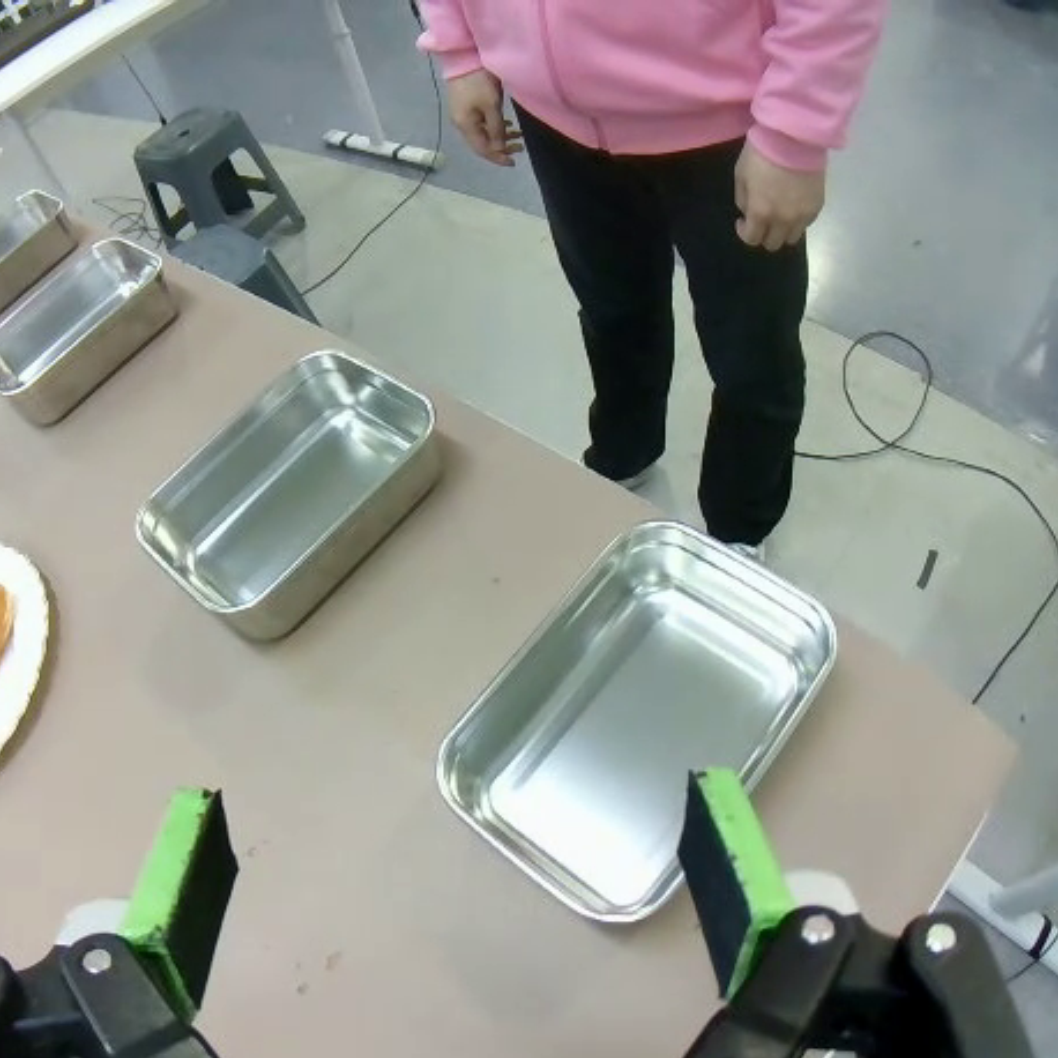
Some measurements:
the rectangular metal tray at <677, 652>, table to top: 5 cm
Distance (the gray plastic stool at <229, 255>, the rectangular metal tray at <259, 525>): 119 cm
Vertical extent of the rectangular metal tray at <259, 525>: 5 cm
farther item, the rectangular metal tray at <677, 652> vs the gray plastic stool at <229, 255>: the gray plastic stool
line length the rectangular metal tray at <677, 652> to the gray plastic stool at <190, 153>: 197 cm
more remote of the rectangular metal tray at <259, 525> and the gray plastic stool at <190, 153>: the gray plastic stool
